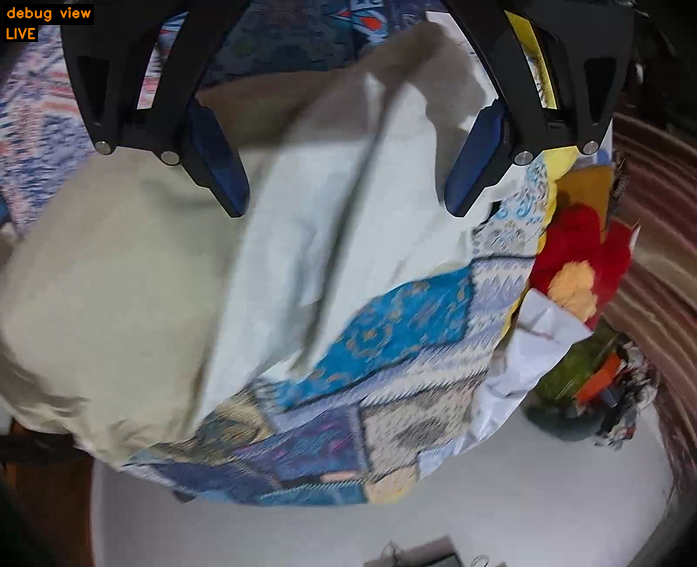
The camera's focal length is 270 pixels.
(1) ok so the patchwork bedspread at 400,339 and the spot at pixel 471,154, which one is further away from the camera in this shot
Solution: The patchwork bedspread at 400,339.
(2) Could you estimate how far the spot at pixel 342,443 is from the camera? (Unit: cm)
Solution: Roughly 43.0 centimeters.
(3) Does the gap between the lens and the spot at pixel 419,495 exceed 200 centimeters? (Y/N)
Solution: N.
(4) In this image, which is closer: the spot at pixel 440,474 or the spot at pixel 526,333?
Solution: The spot at pixel 526,333.
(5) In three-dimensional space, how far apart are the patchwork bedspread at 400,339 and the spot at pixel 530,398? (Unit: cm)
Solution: Roughly 154.4 centimeters.
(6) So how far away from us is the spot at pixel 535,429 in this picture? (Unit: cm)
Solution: Roughly 108.7 centimeters.
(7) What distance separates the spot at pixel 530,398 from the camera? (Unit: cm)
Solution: Roughly 124.7 centimeters.
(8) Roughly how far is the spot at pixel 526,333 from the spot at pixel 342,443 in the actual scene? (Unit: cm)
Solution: Roughly 38.8 centimeters.
